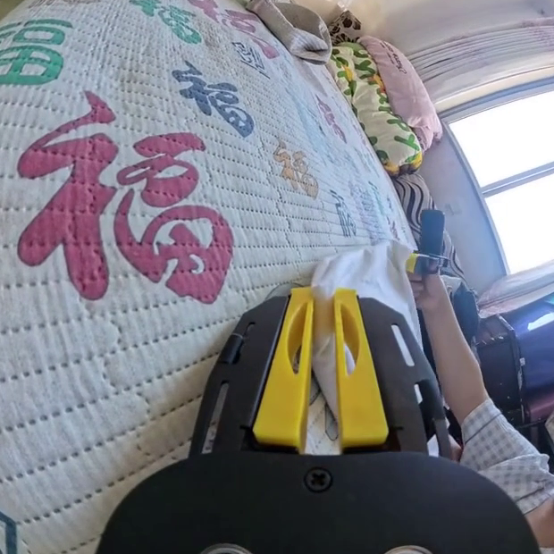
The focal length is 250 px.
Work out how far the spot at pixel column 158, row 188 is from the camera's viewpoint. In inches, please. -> The depth is 5.2 inches.
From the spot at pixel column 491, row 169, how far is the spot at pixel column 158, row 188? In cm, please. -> Straight line: 246.9 centimetres.
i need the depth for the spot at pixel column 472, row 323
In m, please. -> 0.521 metres.
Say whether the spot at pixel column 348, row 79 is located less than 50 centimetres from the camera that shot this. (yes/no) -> No
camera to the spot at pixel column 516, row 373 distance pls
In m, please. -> The spot at pixel column 516, row 373 sits about 0.861 metres away.
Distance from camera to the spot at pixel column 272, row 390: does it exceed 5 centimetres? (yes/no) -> Yes
